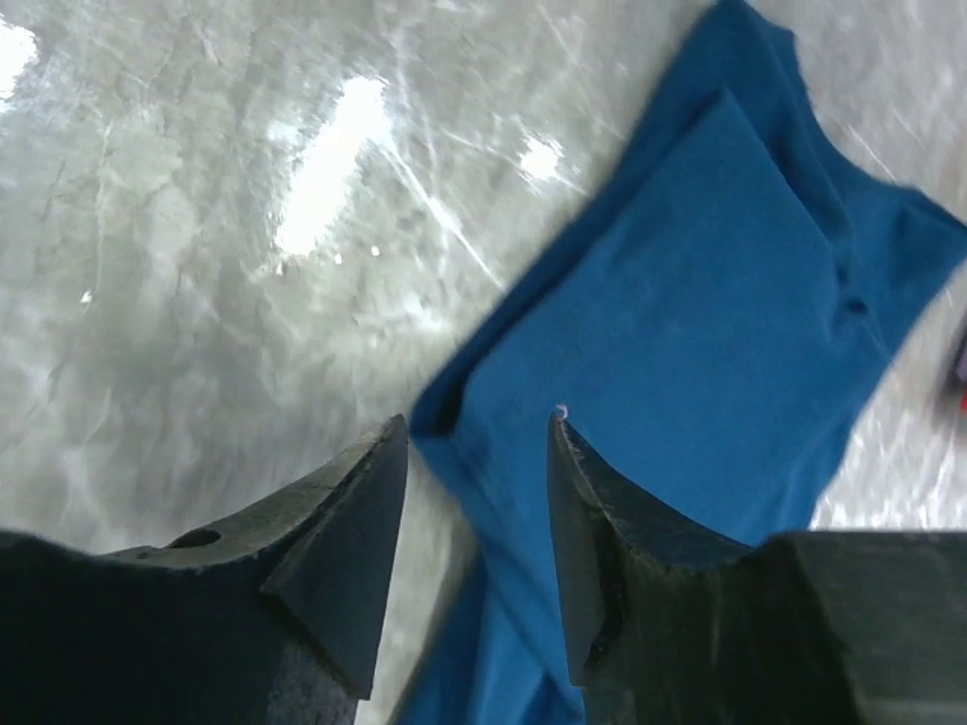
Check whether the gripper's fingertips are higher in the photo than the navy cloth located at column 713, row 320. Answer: No.
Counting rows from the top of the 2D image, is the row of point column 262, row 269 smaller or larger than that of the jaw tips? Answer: The row number is smaller for point column 262, row 269.
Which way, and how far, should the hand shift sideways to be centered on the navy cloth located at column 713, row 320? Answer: 0.077 meters to the right, more or less.
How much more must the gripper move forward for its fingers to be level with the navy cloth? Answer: Approximately 0.054 meters.
